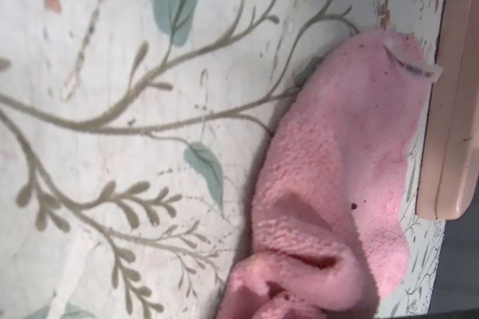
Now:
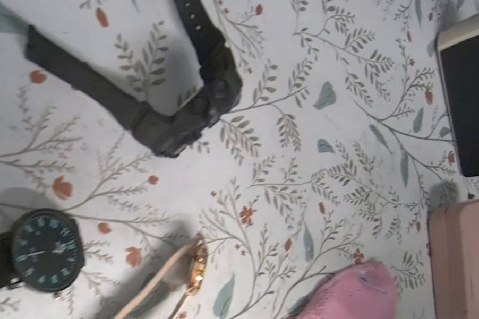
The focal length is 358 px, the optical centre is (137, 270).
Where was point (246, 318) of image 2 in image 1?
[226, 66]
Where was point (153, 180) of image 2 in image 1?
out of view
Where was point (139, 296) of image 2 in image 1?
out of view
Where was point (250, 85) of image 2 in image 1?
out of view
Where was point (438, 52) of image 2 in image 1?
out of view
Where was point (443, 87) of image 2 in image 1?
out of view
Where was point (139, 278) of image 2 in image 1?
out of view
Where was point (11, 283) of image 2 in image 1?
out of view
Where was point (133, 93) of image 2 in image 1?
out of view
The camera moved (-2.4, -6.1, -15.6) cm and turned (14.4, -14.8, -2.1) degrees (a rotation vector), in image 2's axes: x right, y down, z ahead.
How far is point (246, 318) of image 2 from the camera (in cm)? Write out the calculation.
Same point in image 1: (226, 66)
Lens distortion: small, but non-square pixels can throw off triangulation
Estimated depth ≈ 26.1 cm
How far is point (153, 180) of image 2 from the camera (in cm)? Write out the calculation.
Same point in image 1: out of view, so can't triangulate
Estimated depth ≈ 22.4 cm
